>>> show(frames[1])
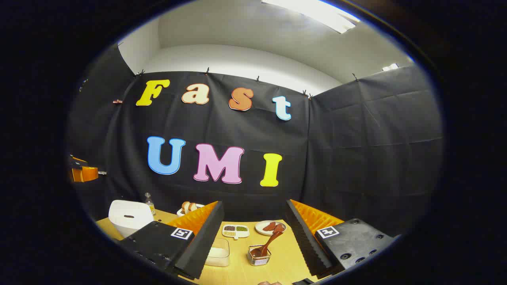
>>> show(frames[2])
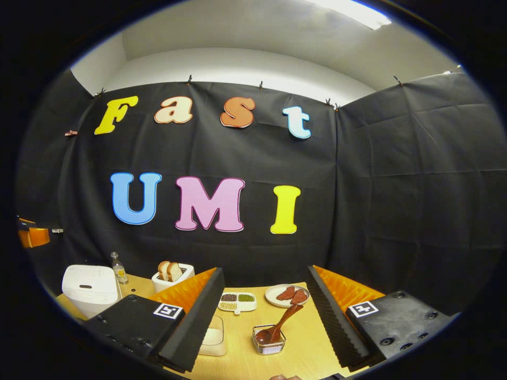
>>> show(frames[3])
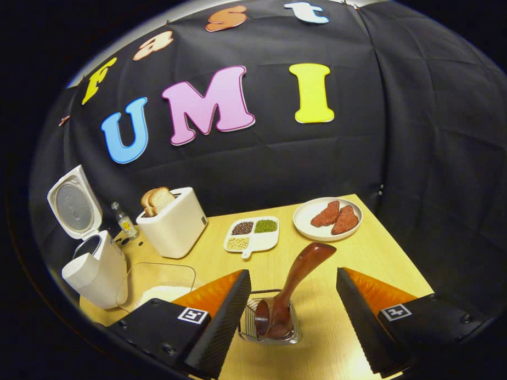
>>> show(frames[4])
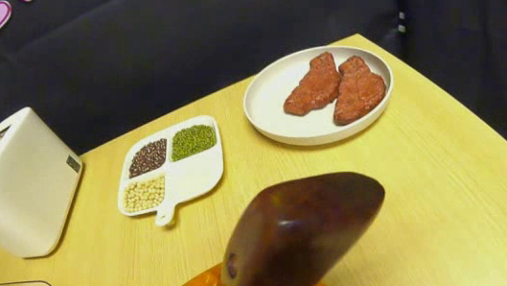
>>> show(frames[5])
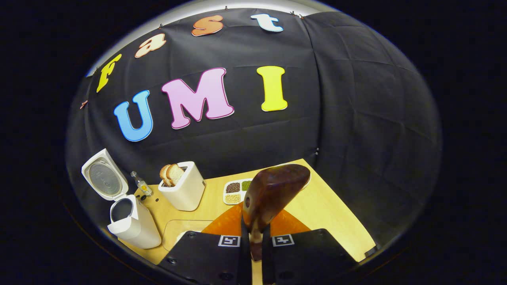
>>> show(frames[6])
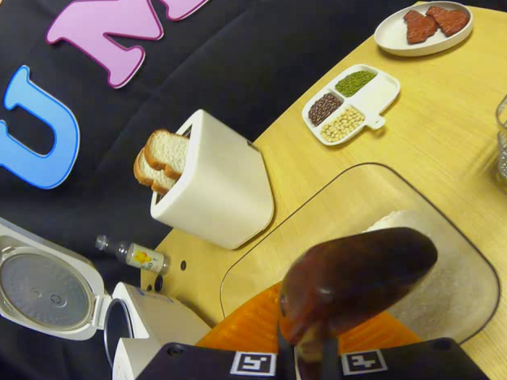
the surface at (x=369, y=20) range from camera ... 20.4 inches
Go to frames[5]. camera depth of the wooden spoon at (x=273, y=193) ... 2.5 inches
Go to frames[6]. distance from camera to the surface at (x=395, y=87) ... 12.5 inches
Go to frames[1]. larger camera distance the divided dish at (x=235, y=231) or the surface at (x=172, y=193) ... the surface at (x=172, y=193)
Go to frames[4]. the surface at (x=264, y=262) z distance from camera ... 2.7 inches
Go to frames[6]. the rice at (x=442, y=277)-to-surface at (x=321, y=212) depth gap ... 6.5 inches
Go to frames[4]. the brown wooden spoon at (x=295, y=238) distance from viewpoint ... 2.6 inches
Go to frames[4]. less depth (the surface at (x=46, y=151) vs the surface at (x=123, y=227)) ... the surface at (x=123, y=227)
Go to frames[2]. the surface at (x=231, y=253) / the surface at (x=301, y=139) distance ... 36.3 inches
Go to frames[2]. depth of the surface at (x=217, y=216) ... 33.4 inches
